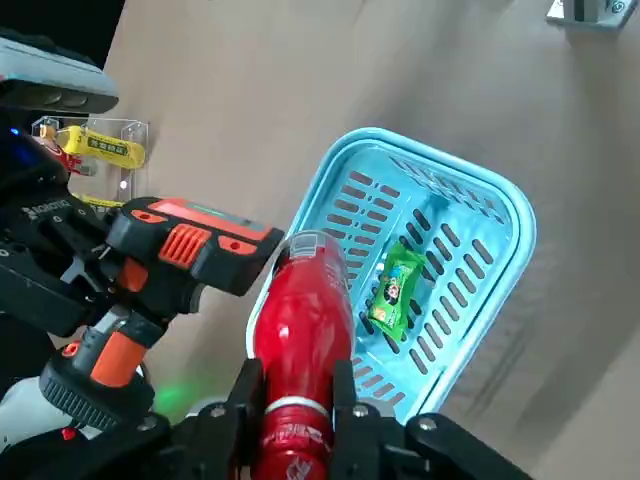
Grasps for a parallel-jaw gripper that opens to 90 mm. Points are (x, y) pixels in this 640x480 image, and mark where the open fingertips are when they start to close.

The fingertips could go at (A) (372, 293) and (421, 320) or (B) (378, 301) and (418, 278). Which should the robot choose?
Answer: A

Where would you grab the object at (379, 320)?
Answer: [[378, 281], [419, 299]]

